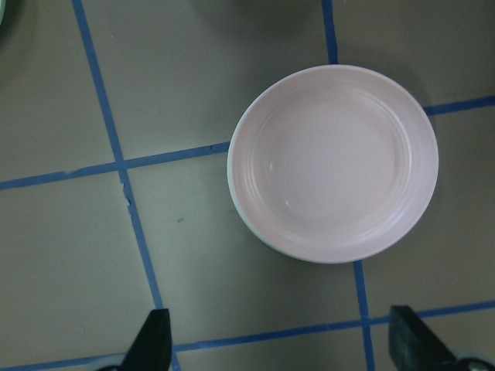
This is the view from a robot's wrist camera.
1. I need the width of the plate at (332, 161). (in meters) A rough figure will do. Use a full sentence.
Edge to edge, the plate at (332, 161) spans 0.21m.
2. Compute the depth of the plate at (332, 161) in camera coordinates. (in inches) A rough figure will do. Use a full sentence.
Looking through the camera, the plate at (332, 161) is about 15in away.
